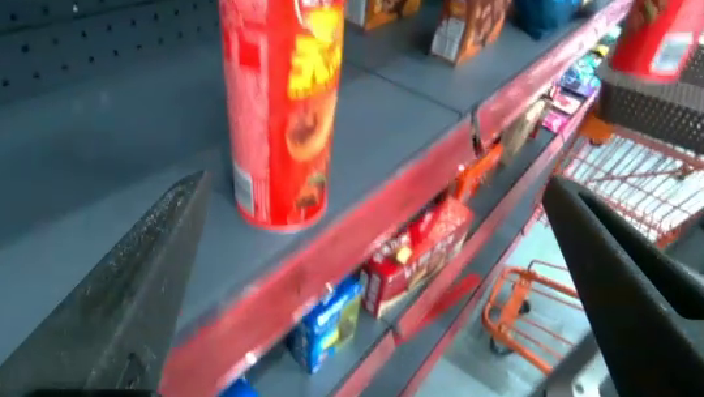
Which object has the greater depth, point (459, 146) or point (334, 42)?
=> point (459, 146)
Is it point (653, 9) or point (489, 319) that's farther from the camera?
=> point (489, 319)
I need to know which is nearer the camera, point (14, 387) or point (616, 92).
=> point (14, 387)
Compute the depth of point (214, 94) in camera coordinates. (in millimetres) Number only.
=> 395
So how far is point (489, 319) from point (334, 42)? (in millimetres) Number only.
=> 1358
